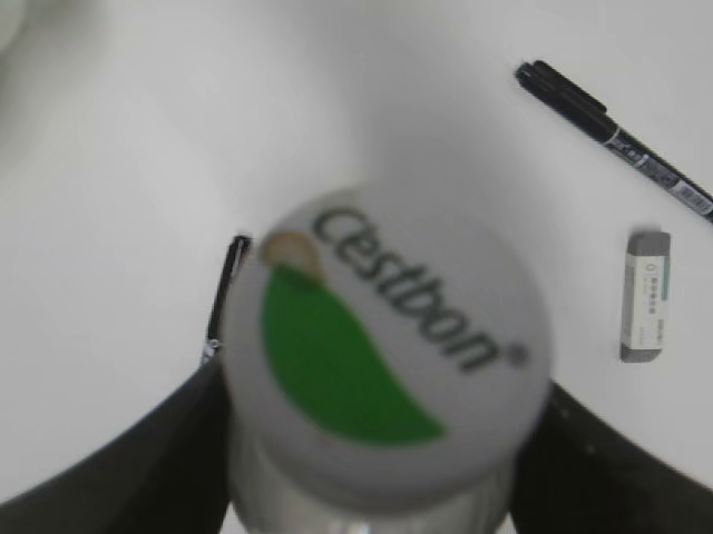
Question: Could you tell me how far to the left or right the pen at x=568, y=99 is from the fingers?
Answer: right by 8.7 centimeters

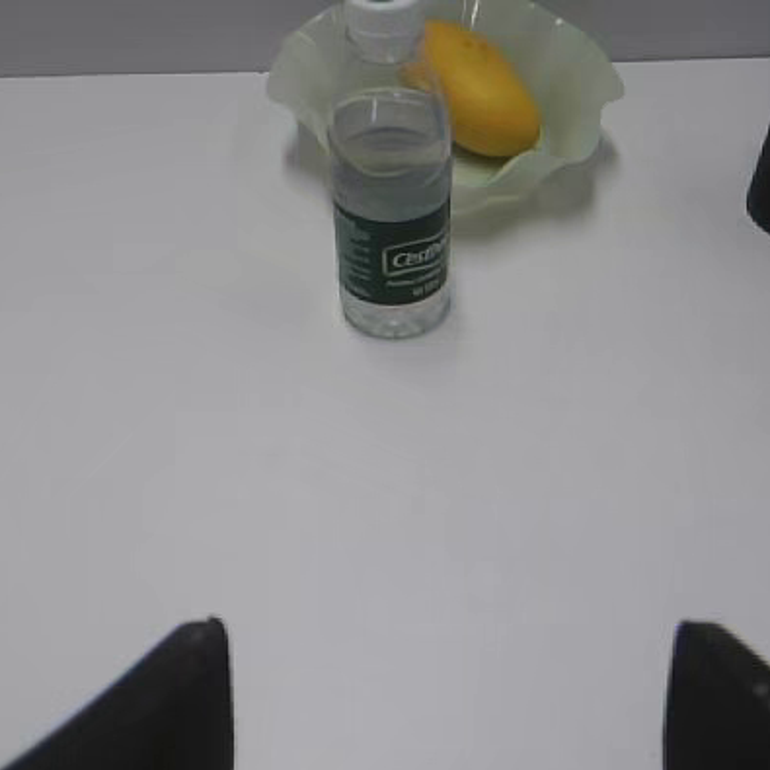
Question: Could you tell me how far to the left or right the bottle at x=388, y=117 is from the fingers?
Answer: left by 2.1 centimeters

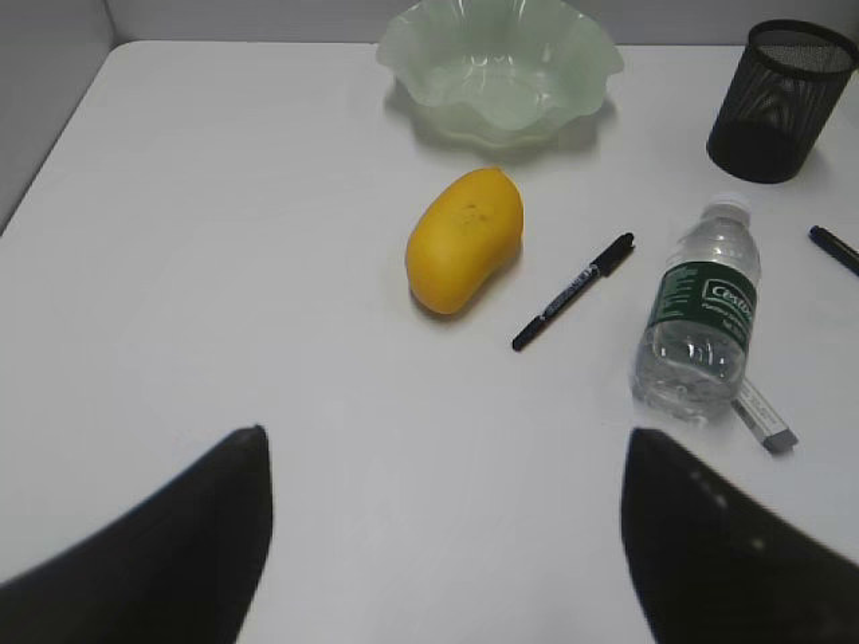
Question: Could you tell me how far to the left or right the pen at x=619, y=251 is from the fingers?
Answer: right by 13.4 centimeters

